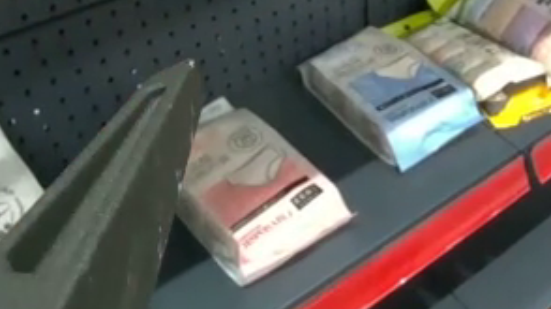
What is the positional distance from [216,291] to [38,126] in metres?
0.28

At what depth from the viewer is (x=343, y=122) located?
724mm

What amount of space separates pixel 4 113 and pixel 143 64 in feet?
0.47

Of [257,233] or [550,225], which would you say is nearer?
[257,233]

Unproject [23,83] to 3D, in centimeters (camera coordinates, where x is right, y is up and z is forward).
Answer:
(-24.9, 7.3, 68.3)

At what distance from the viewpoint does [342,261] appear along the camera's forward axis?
0.60 m

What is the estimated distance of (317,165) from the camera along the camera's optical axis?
2.264ft

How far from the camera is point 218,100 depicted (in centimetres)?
75.5

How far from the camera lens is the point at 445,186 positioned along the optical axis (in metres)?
0.64

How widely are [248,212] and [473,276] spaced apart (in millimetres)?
548

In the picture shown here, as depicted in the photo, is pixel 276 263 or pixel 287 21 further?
pixel 287 21

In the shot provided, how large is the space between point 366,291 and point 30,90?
1.312 feet

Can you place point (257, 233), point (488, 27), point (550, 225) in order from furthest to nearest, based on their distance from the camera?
point (550, 225), point (488, 27), point (257, 233)

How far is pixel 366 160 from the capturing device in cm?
68.5

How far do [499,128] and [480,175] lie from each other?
2.94 inches

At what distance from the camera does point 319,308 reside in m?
0.59

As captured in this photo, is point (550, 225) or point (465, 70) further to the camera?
point (550, 225)

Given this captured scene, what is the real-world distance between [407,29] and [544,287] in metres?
0.49

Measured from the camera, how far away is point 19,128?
0.71 m

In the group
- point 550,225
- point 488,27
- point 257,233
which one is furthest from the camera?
point 550,225

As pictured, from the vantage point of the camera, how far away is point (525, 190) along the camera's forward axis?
667 millimetres

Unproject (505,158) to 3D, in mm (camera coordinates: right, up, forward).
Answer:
(254, -6, 657)

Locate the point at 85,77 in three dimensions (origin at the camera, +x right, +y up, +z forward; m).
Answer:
(-0.199, 0.083, 0.711)
